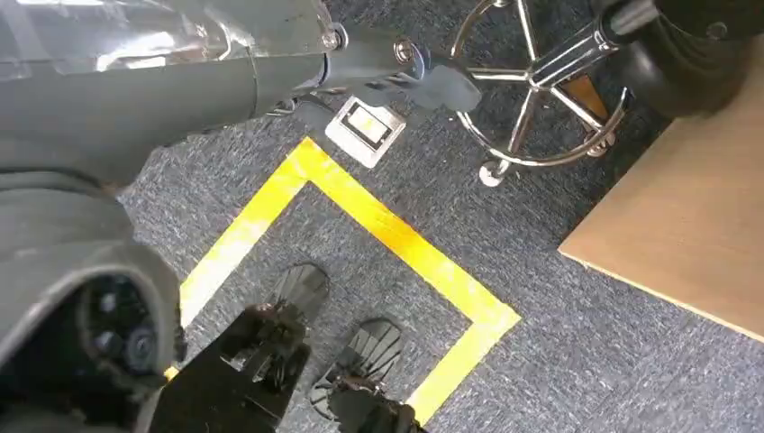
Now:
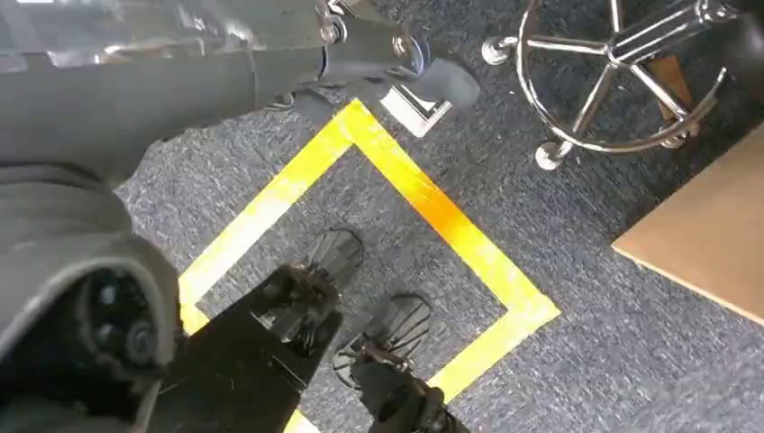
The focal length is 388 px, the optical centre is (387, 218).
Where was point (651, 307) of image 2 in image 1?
[601, 302]
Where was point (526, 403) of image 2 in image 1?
[501, 410]
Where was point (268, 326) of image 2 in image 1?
[240, 367]
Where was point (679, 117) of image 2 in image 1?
[597, 129]
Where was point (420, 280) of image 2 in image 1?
[386, 303]
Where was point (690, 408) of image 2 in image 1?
[647, 391]
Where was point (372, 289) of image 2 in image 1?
[341, 318]
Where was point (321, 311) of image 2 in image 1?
[289, 347]
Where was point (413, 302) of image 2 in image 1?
[382, 326]
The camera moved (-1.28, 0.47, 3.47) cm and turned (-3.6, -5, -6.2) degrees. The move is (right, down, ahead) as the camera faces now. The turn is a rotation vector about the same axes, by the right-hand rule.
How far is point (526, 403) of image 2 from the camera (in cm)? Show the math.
Same point in image 1: (501, 410)
Lens distortion: small
Without the rotation = (501, 410) rotated by (3.6, 5, 6.2) degrees = (514, 398)
Shift in x = 514 - 526 = -12 px
Pixels from centre = 514 - 387 = 127 px
Depth = (focal length · move right - pixels from centre · move ahead) / shift = (388 · (-1.28) - 127 · 3.47) / (-12) = (-496.64 - 440.69) / (-12) = -937.33 / (-12) = 78.1 cm
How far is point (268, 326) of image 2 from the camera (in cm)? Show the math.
Same point in image 1: (240, 367)
Lens distortion: small
Without the rotation = (240, 367) rotated by (3.6, 5, 6.2) degrees = (267, 322)
Shift in y = 322 - 326 = -4 px, too small to triangulate
Depth by eye ≈ 34.9 cm
